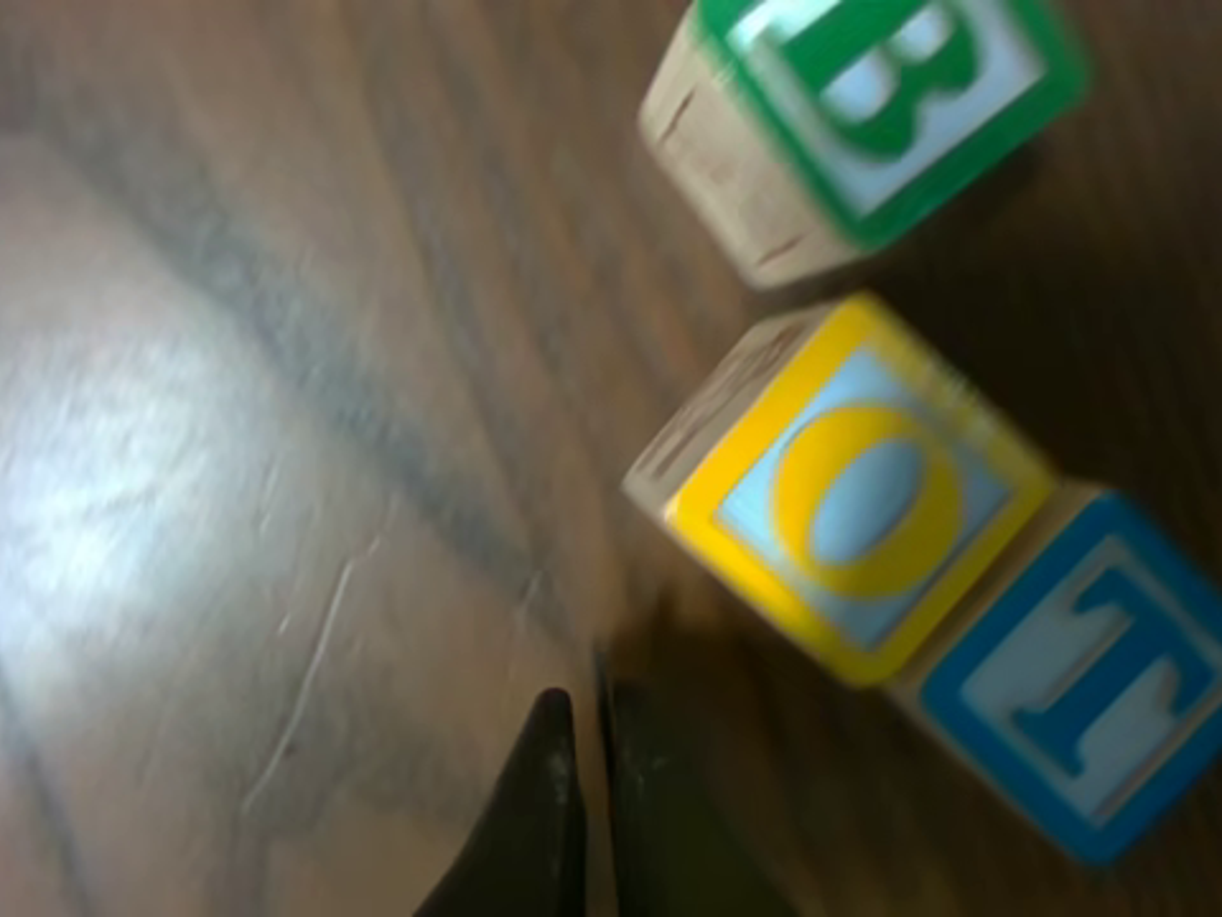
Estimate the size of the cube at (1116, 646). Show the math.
True size ≈ 3.1 cm
Endpoints: (991, 786), (1191, 565)
Size in pixels = √((1191 - 991)² + (786 - 565)²) = 298 px
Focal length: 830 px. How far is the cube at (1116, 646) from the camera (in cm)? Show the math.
Depth = focal length · true size / size in pixels = 830 · 3.1 / 298 = 8.6 cm
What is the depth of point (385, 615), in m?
0.11
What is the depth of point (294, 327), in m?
0.11
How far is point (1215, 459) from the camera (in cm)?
11.6
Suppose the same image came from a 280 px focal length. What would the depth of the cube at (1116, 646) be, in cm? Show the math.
Depth = focal length · true size / size in pixels = 280 · 3.1 / 298 = 2.9 cm
